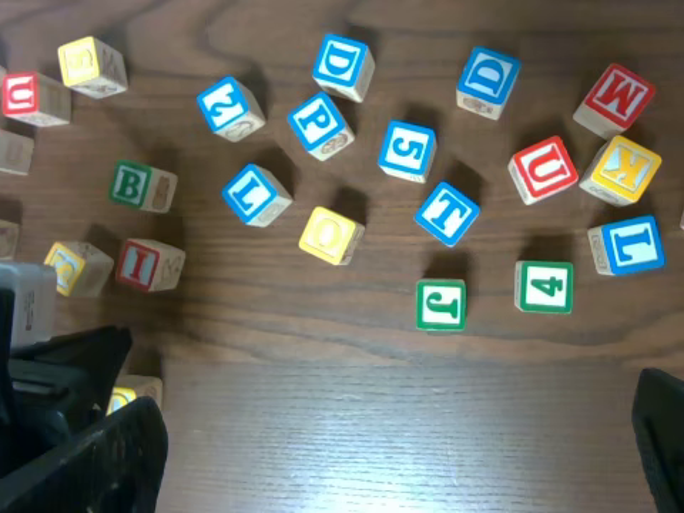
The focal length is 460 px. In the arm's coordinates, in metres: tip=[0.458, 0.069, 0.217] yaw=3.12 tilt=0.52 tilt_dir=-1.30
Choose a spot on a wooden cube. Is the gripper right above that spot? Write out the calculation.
Wooden cube: pixel (91, 61)
Spot straight below the gripper: (435, 331)
Gap right in the image ≈ -0.242 m
Gap up in the image ≈ 0.185 m
Image right, in the arm's axes = (cos(yaw), sin(yaw)) = (cos(3.12), sin(3.12)) = (-1.000, 0.022)
Image up, in the arm's axes = (-sin(yaw), cos(yaw)) = (-0.022, -1.000)
Move = gap right × image right + gap up × image up = -0.242 × (-1.000, 0.022) + 0.185 × (-0.022, -1.000) = (0.238, -0.190) m
Target = tip + move = (0.458, 0.069) + (0.238, -0.190) = (0.696, -0.121) m
Length of the move = √(0.238² + (-0.190)²) = 0.305 m
Lined up (within 0.02 m)? 0.305 ≥ 0.02, so no
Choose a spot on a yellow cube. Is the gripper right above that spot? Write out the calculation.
Yellow cube: pixel (626, 163)
Spot straight below the gripper: (435, 331)
Gap right in the image ≈ 0.113 m
Gap up in the image ≈ 0.100 m
Image right, in the arm's axes = (cos(yaw), sin(yaw)) = (cos(3.12), sin(3.12)) = (-1.000, 0.022)
Image up, in the arm's axes = (-sin(yaw), cos(yaw)) = (-0.022, -1.000)
Move = gap right × image right + gap up × image up = 0.113 × (-1.000, 0.022) + 0.100 × (-0.022, -1.000) = (-0.115, -0.098) m
Target = tip + move = (0.458, 0.069) + (-0.115, -0.098) = (0.343, -0.029) m
Length of the move = √((-0.115)² + (-0.098)²) = 0.151 m
Lined up (within 0.02 m)? 0.151 ≥ 0.02, so no
